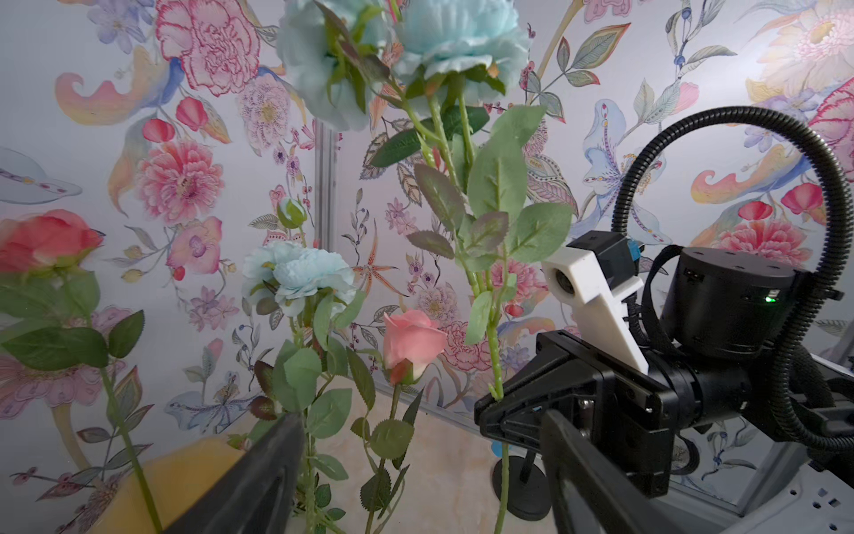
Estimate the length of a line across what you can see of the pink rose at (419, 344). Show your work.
Actual size ≈ 5.2 cm
Endpoints: (384, 344), (445, 345)
Size in the image = √((445 − 384)² + (345 − 344)²) = 61 px
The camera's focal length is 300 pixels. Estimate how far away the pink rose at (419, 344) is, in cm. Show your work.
Depth = focal length × actual size ÷ size in the image = 300 × 5.2 ÷ 61 = 25.6 cm
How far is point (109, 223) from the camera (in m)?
0.396
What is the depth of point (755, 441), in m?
0.583
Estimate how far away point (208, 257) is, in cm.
53.1
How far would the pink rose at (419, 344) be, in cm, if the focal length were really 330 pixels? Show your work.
Depth = focal length × actual size ÷ size in the image = 330 × 5.2 ÷ 61 = 28.1 cm
